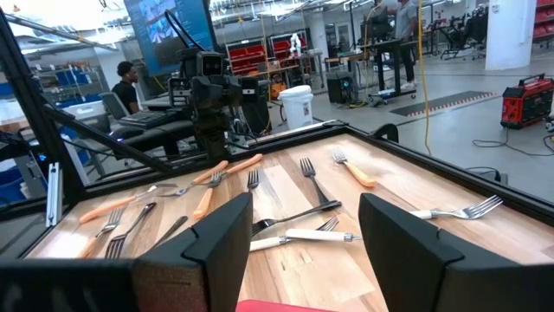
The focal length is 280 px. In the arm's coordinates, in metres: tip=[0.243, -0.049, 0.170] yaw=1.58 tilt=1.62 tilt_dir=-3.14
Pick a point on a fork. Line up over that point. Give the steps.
Fork: pixel (472, 212)
Spot straight below the gripper: below the image
Error right in the image: about 0.217 m
Error up in the image: about 0.233 m
Image right, in the arm's axes = (cos(yaw), sin(yaw)) = (cos(1.58), sin(1.58)) = (-0.009, 1.000)
Image up, in the arm's axes = (-sin(yaw), cos(yaw)) = (-1.000, -0.009)
Move = error right * image right + error up * image up = 0.217 * (-0.009, 1.000) + 0.233 * (-1.000, -0.009) = (-0.235, 0.215) m
Target = tip + move = (0.243, -0.049) + (-0.235, 0.215) = (0.008, 0.166) m
Length of the move = sqrt((-0.235)^2 + 0.215^2) = 0.319 m
Lined up before the move (within 0.02 m)? 0.319 >= 0.02, so no
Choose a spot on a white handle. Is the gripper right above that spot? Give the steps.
White handle: pixel (295, 233)
Spot straight below the gripper: below the image
Error right in the image: about -0.021 m
Error up in the image: about 0.243 m
Image right, in the arm's axes = (cos(yaw), sin(yaw)) = (cos(1.58), sin(1.58)) = (-0.009, 1.000)
Image up, in the arm's axes = (-sin(yaw), cos(yaw)) = (-1.000, -0.009)
Move = error right * image right + error up * image up = -0.021 * (-0.009, 1.000) + 0.243 * (-1.000, -0.009) = (-0.243, -0.023) m
Target = tip + move = (0.243, -0.049) + (-0.243, -0.023) = (0.000, -0.072) m
Length of the move = sqrt((-0.243)^2 + (-0.023)^2) = 0.244 m
Lined up (within 0.02 m)? 0.244 >= 0.02, so no
